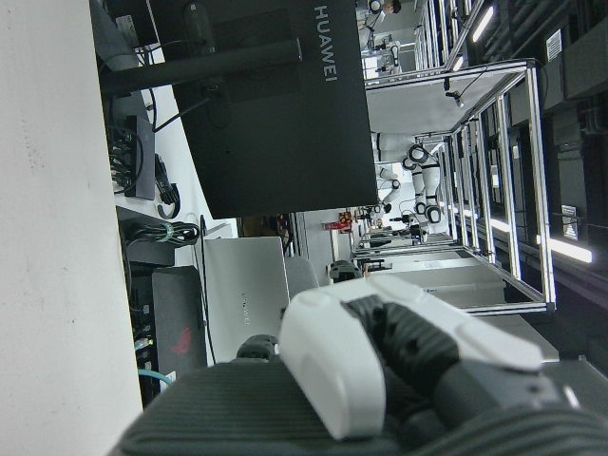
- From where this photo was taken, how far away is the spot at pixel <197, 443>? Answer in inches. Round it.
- 3in
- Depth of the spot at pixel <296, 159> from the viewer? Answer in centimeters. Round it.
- 77cm
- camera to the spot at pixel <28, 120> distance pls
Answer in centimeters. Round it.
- 47cm
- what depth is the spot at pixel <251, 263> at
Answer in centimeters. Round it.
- 95cm
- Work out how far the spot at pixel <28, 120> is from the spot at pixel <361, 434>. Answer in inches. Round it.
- 20in
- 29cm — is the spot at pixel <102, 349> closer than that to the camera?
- no
